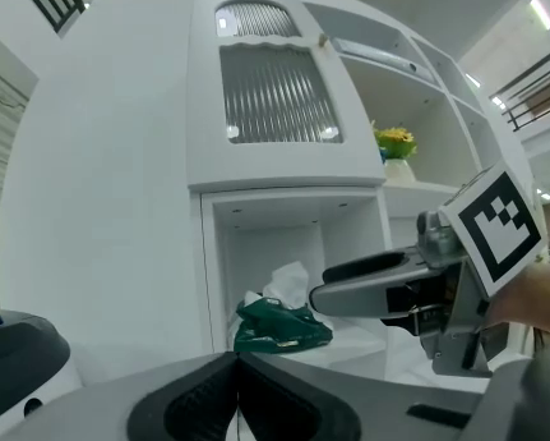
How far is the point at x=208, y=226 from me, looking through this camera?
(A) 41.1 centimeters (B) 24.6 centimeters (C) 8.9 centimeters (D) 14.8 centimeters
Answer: (B)
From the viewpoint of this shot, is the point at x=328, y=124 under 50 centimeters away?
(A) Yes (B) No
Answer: (A)
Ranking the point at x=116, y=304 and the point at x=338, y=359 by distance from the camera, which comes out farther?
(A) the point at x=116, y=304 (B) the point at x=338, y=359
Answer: (A)
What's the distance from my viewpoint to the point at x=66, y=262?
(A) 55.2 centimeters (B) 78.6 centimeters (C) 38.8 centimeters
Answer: (C)
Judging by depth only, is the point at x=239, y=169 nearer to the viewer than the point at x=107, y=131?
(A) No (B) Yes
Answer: (B)
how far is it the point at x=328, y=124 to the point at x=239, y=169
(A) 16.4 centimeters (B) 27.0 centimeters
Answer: (A)
